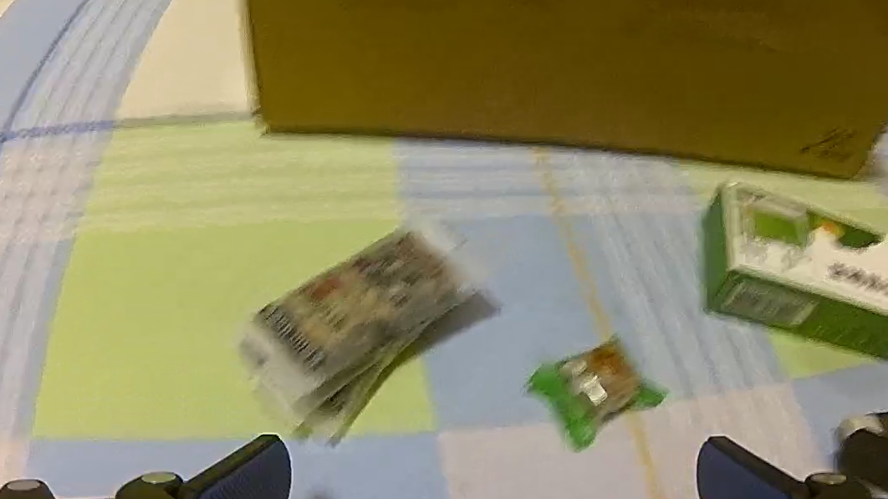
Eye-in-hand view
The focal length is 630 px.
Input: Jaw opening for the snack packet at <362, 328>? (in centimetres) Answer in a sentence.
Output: For the snack packet at <362, 328>, the width is 4.2 cm.
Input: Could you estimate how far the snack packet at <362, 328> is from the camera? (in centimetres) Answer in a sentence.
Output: The snack packet at <362, 328> appears at a camera distance of 19.9 cm.
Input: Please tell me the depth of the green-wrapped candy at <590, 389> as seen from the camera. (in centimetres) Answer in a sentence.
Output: The estimated depth of the green-wrapped candy at <590, 389> from the camera is 21.3 cm.
